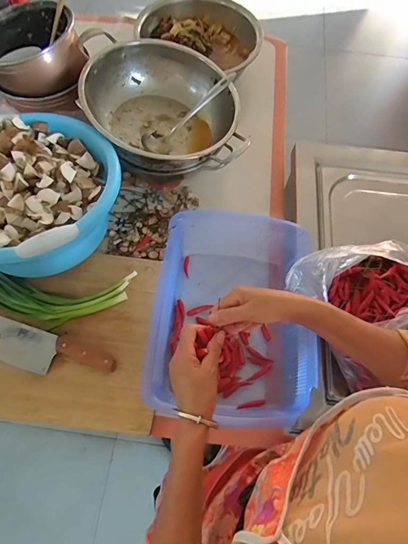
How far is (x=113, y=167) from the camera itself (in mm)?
640

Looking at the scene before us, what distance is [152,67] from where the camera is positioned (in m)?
0.798

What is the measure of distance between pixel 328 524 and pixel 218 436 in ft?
1.339

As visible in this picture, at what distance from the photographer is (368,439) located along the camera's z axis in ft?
0.829

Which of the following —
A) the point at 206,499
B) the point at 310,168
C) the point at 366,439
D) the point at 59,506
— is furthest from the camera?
the point at 59,506

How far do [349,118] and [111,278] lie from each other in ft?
5.810

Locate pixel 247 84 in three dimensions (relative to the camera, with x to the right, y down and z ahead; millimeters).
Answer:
(137, -585, 1086)

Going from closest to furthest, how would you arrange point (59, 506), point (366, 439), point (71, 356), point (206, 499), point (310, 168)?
point (366, 439) < point (206, 499) < point (71, 356) < point (310, 168) < point (59, 506)

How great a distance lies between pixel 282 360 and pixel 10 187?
0.580 meters

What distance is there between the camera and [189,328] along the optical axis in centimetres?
45.2

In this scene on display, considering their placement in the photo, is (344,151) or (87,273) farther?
(344,151)

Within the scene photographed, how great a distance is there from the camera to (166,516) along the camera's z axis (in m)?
0.353

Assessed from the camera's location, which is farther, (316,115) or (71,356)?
(316,115)

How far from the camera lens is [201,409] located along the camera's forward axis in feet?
1.330

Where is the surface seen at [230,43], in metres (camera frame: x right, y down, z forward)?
(0.075, -0.648, 0.987)

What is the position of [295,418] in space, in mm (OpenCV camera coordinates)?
(144, 230, 547)

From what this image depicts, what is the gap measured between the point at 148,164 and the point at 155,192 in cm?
8.7

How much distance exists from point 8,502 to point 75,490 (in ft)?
0.692

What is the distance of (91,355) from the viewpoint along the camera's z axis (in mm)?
631

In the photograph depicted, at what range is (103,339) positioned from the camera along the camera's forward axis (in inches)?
25.67

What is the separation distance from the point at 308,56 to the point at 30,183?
1.723 m

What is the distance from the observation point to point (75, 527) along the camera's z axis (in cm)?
116.1

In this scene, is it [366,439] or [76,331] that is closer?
[366,439]
